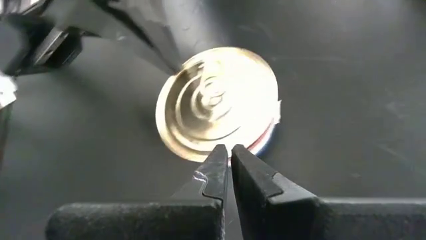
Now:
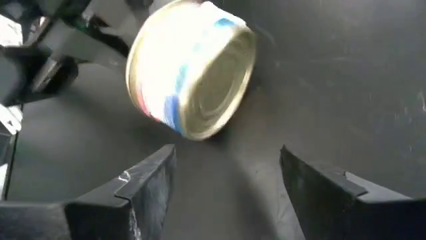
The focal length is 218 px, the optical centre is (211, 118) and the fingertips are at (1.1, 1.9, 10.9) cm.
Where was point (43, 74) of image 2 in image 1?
[47, 44]
